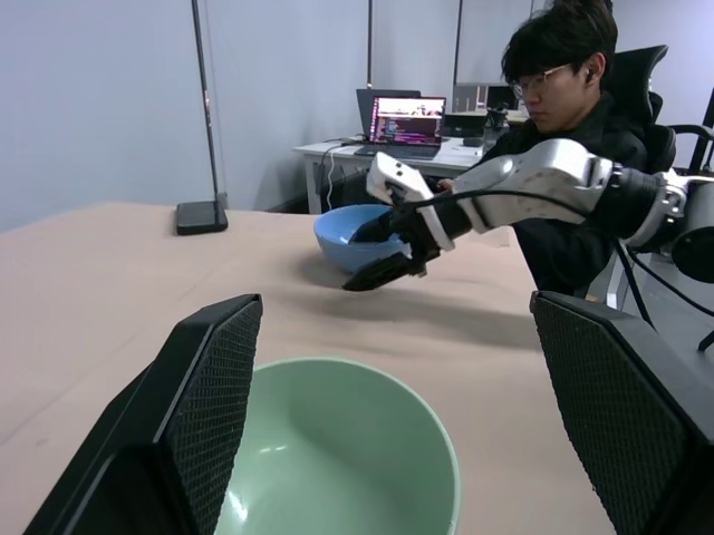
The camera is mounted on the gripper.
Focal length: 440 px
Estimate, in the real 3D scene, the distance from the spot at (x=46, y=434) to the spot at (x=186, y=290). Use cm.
22
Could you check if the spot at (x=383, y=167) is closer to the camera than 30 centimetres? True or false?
False.
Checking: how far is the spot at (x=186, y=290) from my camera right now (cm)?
50
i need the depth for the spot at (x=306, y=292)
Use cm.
49
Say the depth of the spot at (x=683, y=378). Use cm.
6
